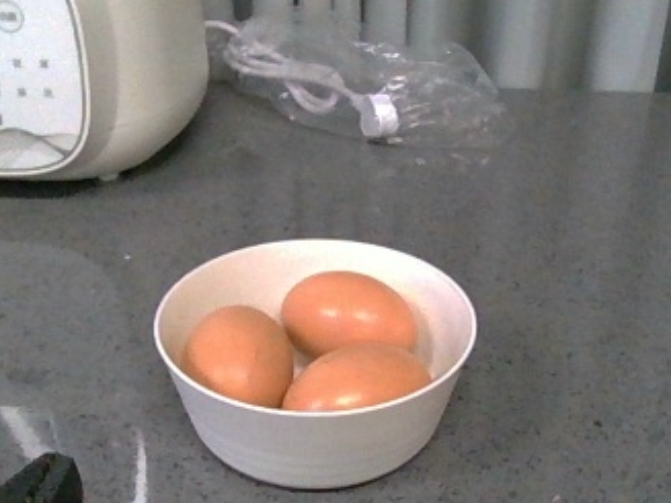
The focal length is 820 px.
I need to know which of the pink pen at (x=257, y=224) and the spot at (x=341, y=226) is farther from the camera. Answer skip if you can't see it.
skip
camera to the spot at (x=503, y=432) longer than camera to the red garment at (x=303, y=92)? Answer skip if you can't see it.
skip
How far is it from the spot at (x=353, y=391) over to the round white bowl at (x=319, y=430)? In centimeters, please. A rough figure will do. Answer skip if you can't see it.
2 centimeters.
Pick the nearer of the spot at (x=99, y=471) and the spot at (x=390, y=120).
The spot at (x=99, y=471).
